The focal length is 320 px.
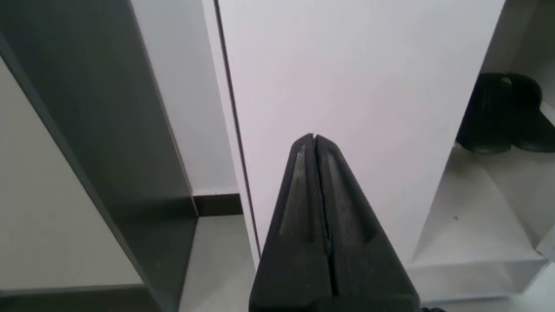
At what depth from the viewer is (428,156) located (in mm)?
373

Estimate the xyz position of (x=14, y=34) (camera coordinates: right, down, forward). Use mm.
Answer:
(-233, -107, 294)

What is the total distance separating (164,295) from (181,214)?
0.170m

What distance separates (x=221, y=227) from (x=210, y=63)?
39.9 cm

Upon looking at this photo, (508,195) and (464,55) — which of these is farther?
(508,195)

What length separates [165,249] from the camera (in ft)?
1.984

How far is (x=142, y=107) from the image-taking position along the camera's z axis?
1.758 feet

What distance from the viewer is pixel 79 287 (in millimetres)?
533

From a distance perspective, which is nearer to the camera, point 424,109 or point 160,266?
point 424,109

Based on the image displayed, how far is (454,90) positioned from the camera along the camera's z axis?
32.0cm

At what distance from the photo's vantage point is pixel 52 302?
22.72 inches

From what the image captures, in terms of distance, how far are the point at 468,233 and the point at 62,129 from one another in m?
0.627

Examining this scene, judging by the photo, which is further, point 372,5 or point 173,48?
point 173,48

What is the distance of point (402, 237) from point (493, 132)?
0.193 meters

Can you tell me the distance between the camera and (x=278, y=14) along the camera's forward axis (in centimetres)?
27.3

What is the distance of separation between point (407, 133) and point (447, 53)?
9.2 cm

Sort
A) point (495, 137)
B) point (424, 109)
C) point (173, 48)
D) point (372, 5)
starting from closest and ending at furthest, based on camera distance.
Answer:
point (372, 5) < point (424, 109) < point (495, 137) < point (173, 48)

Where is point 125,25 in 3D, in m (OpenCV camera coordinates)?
(-0.228, -0.195, 0.492)

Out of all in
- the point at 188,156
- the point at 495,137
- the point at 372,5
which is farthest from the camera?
the point at 188,156

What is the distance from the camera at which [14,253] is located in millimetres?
473

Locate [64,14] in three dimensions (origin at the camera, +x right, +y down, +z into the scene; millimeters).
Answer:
(-231, -154, 358)

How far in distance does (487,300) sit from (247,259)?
1.610ft

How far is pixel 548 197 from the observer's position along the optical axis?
0.499m
